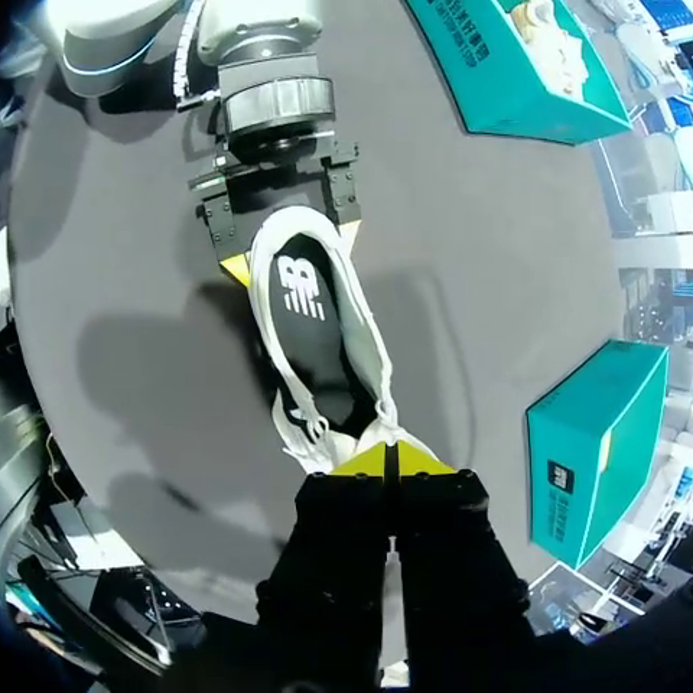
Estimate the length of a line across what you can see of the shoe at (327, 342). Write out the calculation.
Real size ≈ 8.0 cm
Edges: (273, 364), (374, 324)
Apparent size = sqrt((374 - 273)^2 + (364 - 324)^2) = 109 px
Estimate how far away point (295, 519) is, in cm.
30.0
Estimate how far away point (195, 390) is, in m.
0.249
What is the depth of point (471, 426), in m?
0.386
